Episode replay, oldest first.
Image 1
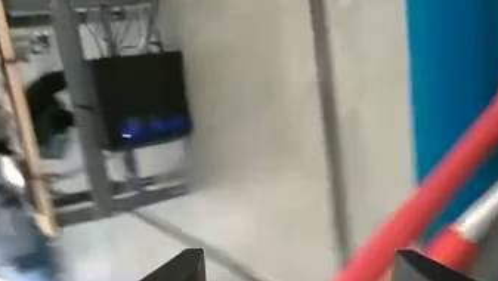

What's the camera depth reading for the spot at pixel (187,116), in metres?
It's 2.67 m away.
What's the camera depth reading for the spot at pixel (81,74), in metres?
Approximately 2.48 m.
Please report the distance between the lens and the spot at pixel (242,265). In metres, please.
Its depth is about 2.55 m.
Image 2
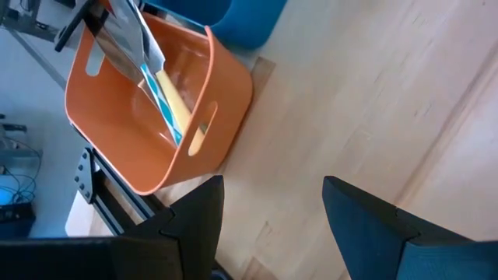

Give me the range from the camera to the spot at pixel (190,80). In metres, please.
Close to 0.29 m.
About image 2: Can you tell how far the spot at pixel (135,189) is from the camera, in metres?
It's 0.20 m away.
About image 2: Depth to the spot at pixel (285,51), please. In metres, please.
Its depth is about 0.23 m.
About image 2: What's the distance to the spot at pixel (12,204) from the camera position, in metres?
2.58 m or so.
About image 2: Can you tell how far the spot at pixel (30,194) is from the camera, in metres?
It's about 2.68 m away.
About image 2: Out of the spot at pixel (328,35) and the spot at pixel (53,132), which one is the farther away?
The spot at pixel (53,132) is farther.
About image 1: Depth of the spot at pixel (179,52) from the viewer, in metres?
The spot at pixel (179,52) sits about 2.63 m away.
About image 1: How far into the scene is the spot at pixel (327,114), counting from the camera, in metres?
Estimated at 1.78 m.
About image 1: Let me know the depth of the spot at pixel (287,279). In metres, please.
The camera is 2.21 m from the spot at pixel (287,279).
